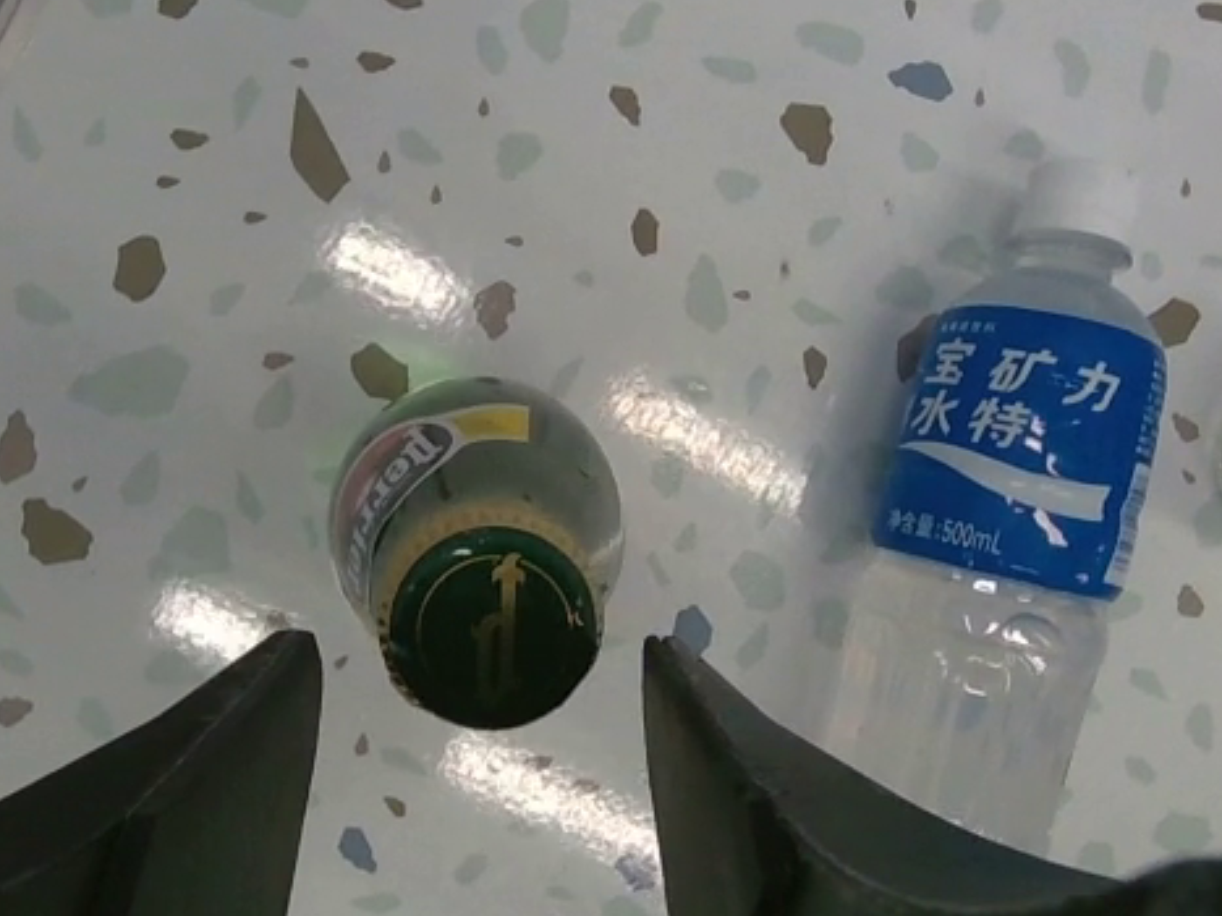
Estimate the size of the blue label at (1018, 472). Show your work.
Real size ≈ 6.8 cm
Opposite edges: (995, 575), (1055, 315)
Size in pixels = sqrt((1055 - 995)^2 + (575 - 315)^2) = 267 px
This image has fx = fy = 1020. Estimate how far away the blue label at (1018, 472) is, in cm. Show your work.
Depth = focal length * real size / size in pixels = 1020 * 6.8 / 267 = 26.0 cm
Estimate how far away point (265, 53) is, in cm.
29.4
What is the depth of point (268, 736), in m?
0.12
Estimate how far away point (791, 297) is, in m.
0.31
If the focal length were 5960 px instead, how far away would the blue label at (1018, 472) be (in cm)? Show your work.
Depth = focal length * real size / size in pixels = 5960 * 6.8 / 267 = 151.8 cm
